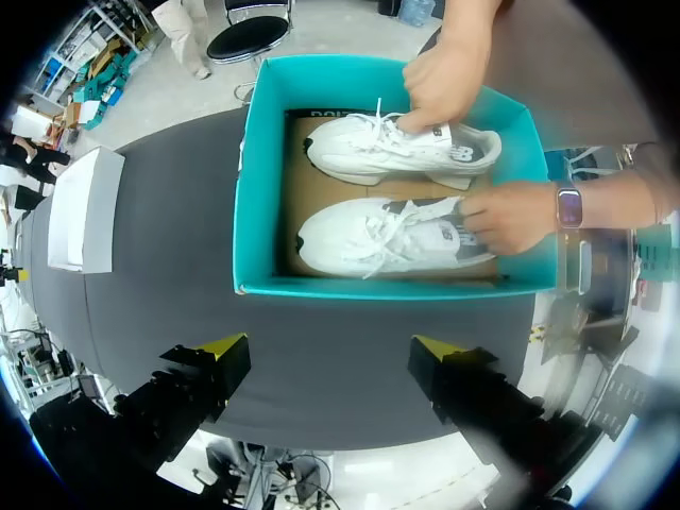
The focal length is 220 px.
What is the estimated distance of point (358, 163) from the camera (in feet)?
0.915

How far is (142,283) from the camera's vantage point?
0.346m

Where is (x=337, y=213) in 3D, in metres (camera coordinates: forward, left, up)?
(0.275, -0.005, 0.056)

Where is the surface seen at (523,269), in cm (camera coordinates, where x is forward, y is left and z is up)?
(24.5, -28.5, -1.7)

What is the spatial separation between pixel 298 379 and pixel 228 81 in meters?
0.628

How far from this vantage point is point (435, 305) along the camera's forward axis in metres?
0.349

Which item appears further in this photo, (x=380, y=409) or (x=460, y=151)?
(x=380, y=409)

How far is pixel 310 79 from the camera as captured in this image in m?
0.239

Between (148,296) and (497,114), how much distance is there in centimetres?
73.7

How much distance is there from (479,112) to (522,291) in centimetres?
28.2

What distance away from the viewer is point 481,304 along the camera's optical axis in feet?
1.143

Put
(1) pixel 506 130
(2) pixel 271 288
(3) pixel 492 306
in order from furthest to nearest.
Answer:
(3) pixel 492 306
(1) pixel 506 130
(2) pixel 271 288

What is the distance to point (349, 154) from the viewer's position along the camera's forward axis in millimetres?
275

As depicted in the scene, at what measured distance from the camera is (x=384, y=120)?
246 millimetres

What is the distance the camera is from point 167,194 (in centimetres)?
34.5

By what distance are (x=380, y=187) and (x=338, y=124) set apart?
0.120 meters

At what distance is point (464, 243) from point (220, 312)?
0.389 metres

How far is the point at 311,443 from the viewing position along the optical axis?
1.160 ft

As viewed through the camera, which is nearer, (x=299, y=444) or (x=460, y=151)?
(x=460, y=151)

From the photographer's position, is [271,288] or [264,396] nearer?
[271,288]

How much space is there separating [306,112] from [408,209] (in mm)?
243

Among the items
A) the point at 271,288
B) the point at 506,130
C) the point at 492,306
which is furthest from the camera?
the point at 492,306

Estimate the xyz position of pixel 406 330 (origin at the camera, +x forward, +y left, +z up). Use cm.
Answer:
(35.0, -12.3, -12.3)
